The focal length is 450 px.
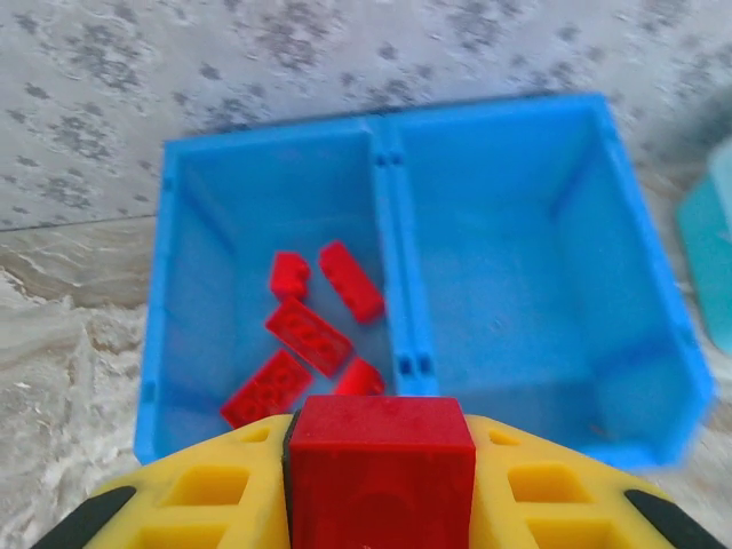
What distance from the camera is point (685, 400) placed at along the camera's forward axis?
23.6cm

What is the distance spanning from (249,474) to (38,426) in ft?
1.27

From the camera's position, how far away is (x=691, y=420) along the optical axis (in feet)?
0.78

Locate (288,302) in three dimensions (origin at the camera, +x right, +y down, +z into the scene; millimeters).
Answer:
(-64, 21, 348)

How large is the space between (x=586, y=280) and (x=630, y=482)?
297 millimetres

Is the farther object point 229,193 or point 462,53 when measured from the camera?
point 229,193

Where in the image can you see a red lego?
(381,463)

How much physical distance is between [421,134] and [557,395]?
0.22 m

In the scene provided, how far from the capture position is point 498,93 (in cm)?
32.7

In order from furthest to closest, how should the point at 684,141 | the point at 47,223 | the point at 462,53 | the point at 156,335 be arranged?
1. the point at 47,223
2. the point at 684,141
3. the point at 462,53
4. the point at 156,335

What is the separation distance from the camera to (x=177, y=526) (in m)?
0.06

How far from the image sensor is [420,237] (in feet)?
1.28

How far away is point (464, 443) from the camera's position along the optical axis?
69 mm

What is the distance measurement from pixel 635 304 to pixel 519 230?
0.13m

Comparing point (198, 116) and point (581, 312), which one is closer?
point (198, 116)

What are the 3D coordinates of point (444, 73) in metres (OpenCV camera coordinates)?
(0.050, -0.138, 0.306)

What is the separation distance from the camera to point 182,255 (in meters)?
0.30

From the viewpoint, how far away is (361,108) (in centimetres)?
33.1
